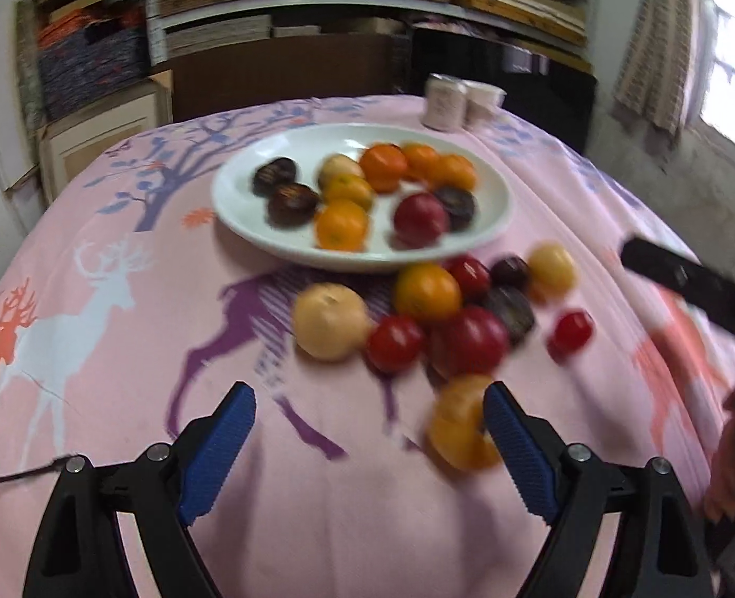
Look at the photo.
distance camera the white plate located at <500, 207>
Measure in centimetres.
24.1
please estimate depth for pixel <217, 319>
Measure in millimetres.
187
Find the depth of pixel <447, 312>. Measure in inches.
6.7
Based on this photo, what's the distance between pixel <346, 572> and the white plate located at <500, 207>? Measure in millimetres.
262
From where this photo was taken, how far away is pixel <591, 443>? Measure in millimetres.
135
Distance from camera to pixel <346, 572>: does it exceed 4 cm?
yes
